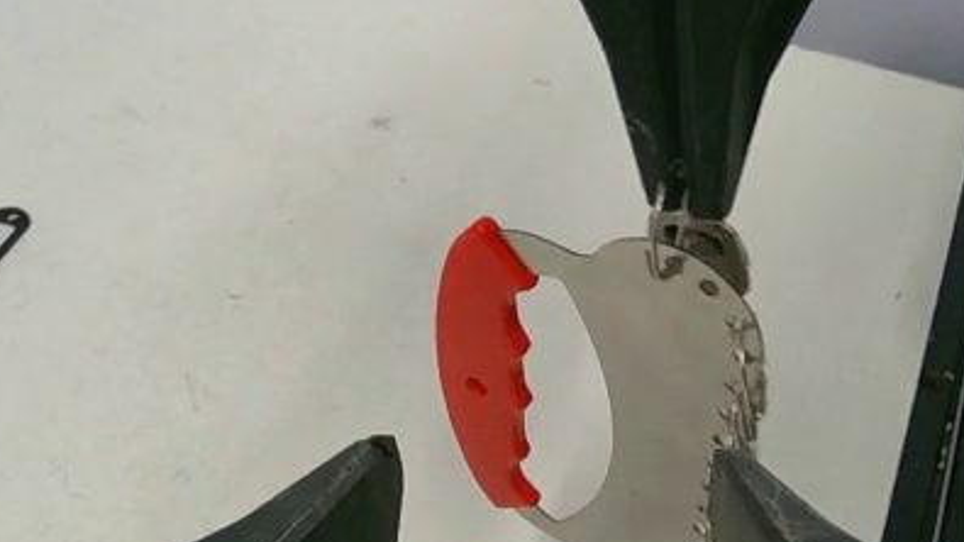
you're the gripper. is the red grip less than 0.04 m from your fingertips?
No
